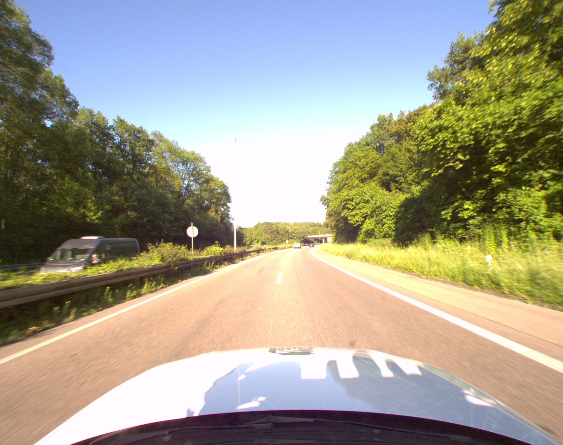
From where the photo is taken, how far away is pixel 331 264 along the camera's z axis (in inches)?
803

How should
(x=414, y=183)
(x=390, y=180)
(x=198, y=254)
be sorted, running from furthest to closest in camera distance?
(x=390, y=180) → (x=414, y=183) → (x=198, y=254)

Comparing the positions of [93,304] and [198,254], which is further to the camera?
[198,254]

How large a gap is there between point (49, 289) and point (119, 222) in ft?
113

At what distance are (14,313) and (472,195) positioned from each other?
61.7 ft

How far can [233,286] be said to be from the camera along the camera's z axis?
32.7ft

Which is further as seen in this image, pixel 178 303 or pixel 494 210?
pixel 494 210

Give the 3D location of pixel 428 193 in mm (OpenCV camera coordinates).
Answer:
(10710, -2008, 19979)

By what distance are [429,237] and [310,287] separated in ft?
41.3

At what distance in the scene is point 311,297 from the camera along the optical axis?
7859 mm

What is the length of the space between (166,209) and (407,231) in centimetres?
4324

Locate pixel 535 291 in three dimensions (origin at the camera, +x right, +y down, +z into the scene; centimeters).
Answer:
(649, 174, 679)

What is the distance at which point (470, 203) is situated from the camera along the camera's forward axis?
15258mm

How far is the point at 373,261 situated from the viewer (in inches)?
801

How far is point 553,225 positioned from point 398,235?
14371mm

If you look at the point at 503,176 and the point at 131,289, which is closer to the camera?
the point at 131,289

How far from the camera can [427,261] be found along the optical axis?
13.3m

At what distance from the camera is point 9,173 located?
121 feet

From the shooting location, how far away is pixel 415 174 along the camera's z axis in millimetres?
19546

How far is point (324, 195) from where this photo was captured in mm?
58042

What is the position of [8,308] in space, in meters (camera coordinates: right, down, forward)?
(-5.10, 1.60, 5.17)

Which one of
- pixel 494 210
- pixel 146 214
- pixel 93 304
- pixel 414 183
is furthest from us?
pixel 146 214

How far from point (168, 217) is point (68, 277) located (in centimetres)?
4206
